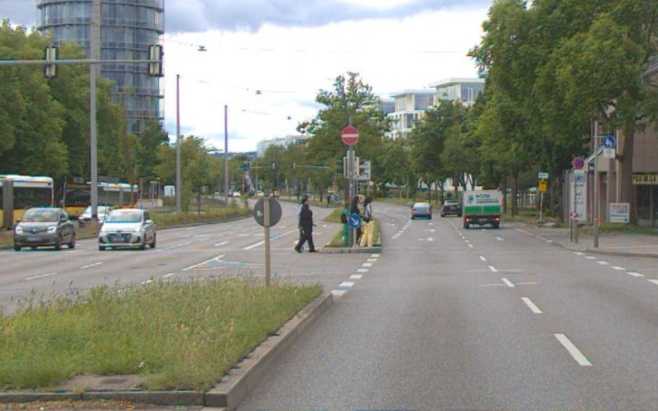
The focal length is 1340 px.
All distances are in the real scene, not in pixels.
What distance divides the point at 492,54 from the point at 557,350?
49.7m

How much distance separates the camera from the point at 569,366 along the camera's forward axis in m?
12.5

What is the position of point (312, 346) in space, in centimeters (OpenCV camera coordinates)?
(-17, 142, 1417)

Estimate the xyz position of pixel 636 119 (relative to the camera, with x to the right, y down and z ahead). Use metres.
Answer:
(14.02, -3.75, 59.88)

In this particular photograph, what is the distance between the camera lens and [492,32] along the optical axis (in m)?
62.3

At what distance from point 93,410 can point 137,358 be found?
1326 millimetres

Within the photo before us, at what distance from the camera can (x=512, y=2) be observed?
60913mm

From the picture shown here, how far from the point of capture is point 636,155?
73306 millimetres

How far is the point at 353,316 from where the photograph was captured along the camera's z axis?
58.1 ft

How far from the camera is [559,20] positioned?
59.7 metres

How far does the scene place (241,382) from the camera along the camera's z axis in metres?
10.4

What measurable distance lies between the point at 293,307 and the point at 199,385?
6.58m

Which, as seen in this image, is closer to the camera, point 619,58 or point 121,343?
point 121,343

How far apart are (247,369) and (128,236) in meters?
39.3

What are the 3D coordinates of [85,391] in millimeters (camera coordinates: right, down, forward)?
(-1759, 1295, 9990)

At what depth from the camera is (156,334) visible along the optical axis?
498 inches

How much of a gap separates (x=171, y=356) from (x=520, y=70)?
51.5m

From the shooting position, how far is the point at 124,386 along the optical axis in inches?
402

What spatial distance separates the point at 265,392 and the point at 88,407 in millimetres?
1655

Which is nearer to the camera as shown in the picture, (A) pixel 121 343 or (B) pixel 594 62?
(A) pixel 121 343
